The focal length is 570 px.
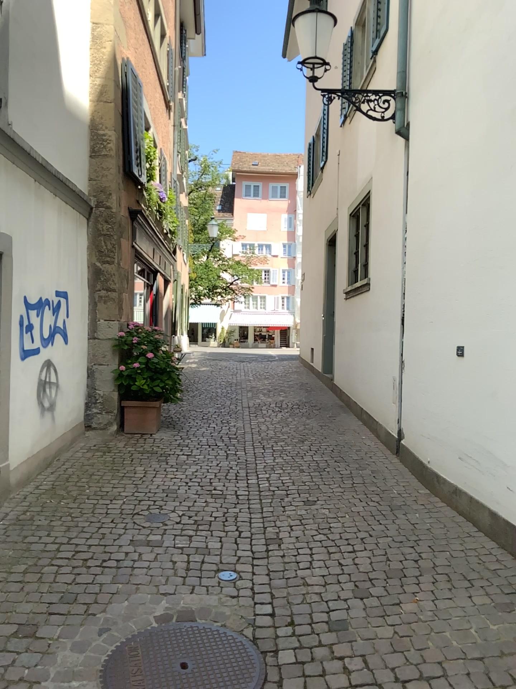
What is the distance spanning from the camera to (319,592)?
3.17 metres

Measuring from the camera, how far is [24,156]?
15.0ft

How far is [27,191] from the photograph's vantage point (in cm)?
477

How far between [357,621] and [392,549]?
34.5 inches

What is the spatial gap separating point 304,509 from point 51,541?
1.83m

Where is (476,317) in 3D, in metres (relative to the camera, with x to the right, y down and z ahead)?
(1.54, -0.18, 4.07)

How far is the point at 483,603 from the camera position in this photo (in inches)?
117

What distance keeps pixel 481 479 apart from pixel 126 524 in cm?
248

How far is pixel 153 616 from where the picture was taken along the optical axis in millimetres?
2938

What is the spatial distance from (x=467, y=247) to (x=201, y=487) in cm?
289

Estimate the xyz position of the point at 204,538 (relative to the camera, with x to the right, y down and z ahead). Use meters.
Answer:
(-0.37, 1.33, 3.88)

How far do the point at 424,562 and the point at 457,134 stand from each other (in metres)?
3.14

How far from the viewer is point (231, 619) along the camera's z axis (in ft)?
9.64

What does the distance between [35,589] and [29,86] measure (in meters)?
3.97

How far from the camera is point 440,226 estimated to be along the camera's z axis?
4719 mm

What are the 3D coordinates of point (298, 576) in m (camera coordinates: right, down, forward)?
(0.23, 1.37, 3.37)

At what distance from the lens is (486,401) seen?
12.7ft

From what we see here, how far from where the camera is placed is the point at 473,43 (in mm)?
4176
